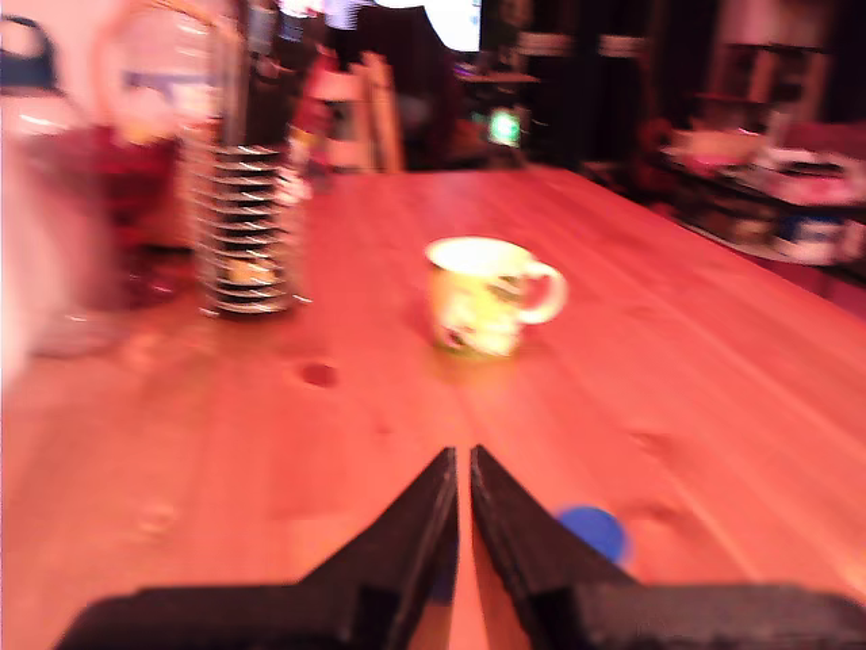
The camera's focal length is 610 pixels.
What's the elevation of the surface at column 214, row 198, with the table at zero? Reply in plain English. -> Relative to the table, the height of the surface at column 214, row 198 is 97 mm.
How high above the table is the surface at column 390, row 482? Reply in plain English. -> Measured up from the table, the surface at column 390, row 482 is at 0 mm.
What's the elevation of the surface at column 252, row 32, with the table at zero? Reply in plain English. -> The surface at column 252, row 32 is 219 mm above the table.
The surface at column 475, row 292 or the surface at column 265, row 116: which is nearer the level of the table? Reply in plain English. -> Of the surface at column 475, row 292 and the surface at column 265, row 116, the surface at column 475, row 292 is lower.
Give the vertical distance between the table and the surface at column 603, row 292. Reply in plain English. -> The surface at column 603, row 292 is 0 mm above the table.
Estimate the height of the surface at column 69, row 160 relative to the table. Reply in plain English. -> Measured up from the table, the surface at column 69, row 160 is at 129 mm.
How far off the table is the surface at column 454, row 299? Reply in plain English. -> Measured up from the table, the surface at column 454, row 299 is at 38 mm.
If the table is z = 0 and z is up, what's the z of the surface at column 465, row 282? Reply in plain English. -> Relative to the table, the height of the surface at column 465, row 282 is 54 mm.
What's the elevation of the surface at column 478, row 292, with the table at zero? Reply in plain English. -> Relative to the table, the height of the surface at column 478, row 292 is 46 mm.
